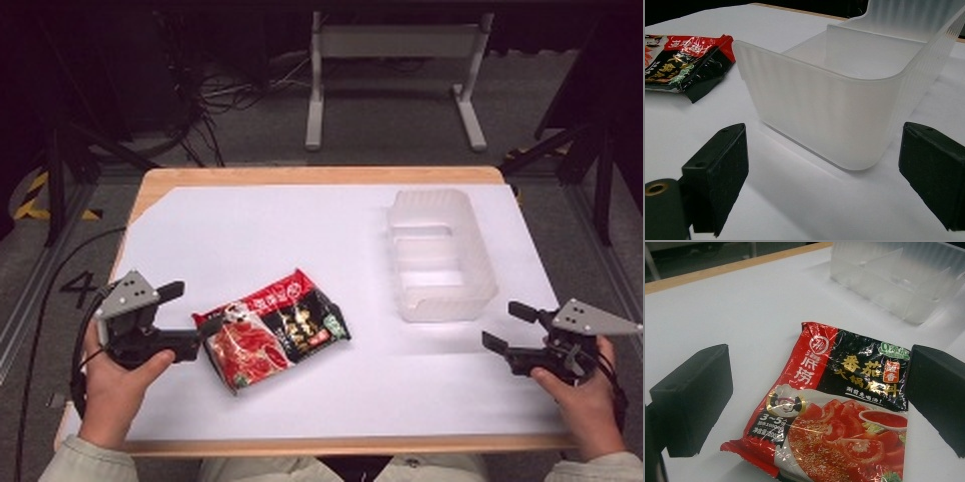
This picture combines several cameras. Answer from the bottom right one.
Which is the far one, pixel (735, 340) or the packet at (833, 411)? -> pixel (735, 340)
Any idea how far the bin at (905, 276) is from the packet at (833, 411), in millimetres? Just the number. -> 383
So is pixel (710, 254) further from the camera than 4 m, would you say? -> nope
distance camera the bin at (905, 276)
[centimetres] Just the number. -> 45.9
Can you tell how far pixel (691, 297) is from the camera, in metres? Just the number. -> 0.371
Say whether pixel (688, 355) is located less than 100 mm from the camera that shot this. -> nope
